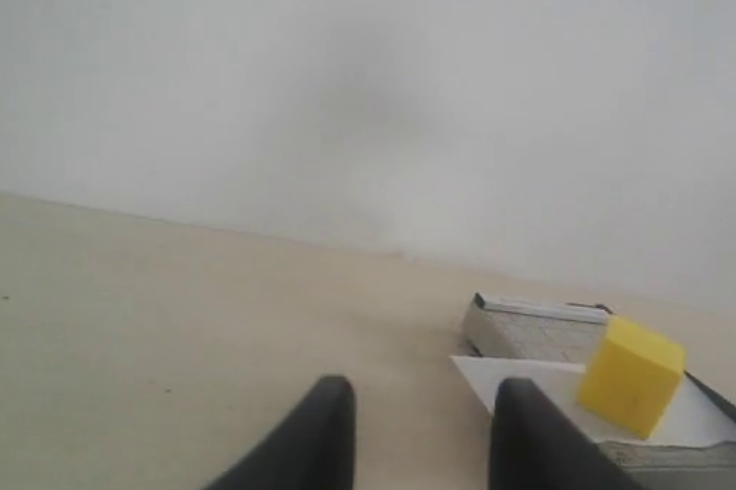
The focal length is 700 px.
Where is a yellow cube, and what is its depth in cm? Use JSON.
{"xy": [634, 372], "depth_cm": 52.6}
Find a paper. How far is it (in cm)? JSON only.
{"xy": [693, 420], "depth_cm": 58.9}
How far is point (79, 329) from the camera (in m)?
0.485
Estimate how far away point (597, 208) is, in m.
0.857
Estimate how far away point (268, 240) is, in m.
0.709
